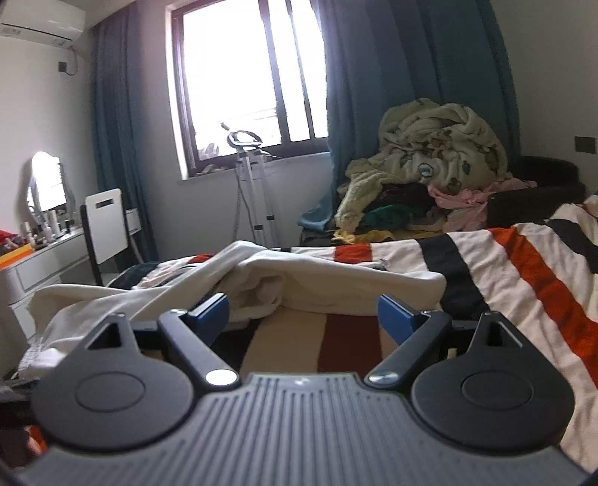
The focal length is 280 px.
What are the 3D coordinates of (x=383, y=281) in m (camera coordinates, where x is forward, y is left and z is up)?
(0.433, -0.128, -0.075)

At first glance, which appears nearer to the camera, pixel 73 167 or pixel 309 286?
pixel 309 286

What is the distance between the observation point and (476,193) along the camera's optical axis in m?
1.154

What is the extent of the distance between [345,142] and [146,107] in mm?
1512

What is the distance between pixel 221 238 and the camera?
192.1 centimetres

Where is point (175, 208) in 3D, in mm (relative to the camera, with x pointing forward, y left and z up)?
(1904, 954, 191)

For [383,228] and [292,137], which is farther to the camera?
[292,137]

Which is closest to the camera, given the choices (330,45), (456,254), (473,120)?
(456,254)

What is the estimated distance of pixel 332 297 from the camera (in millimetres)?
461

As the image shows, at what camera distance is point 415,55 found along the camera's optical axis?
4.729ft

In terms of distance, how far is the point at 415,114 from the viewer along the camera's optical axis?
52.88 inches

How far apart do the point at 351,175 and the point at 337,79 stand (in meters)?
0.614

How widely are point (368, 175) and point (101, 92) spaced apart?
6.990 feet

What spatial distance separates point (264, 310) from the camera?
0.467 m

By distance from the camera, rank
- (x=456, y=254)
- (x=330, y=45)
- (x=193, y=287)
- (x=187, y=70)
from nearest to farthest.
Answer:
(x=193, y=287) → (x=456, y=254) → (x=330, y=45) → (x=187, y=70)

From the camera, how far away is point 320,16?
1395mm

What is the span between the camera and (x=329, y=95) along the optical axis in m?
1.539

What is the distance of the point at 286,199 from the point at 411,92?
42.70 inches

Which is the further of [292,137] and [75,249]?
[292,137]

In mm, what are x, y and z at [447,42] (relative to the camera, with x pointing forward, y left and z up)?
(1364, -970, 1303)

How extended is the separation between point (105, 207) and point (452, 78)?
225.8 cm

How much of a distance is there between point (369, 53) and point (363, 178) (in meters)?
0.860

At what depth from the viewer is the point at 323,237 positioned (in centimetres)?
142.6
